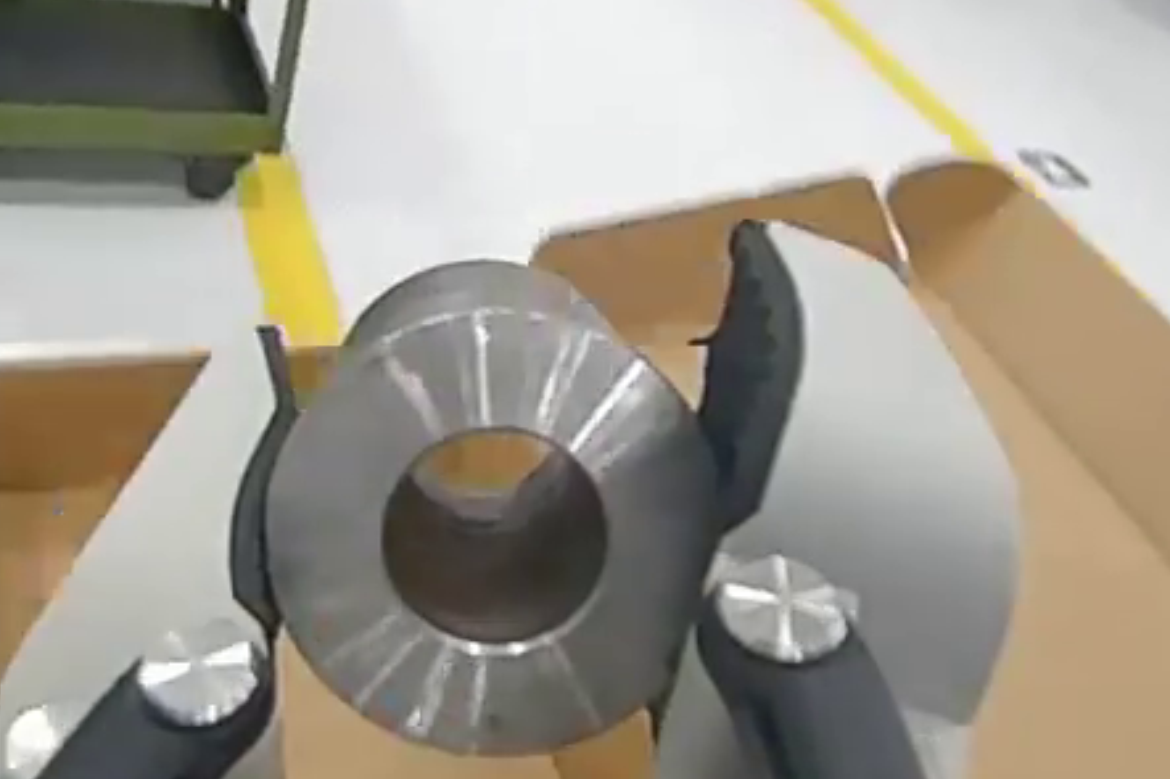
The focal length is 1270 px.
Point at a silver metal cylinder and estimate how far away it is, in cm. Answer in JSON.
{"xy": [492, 518], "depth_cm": 11.8}
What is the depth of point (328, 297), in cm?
159.8
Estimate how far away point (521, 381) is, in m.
0.11
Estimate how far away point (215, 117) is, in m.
1.65
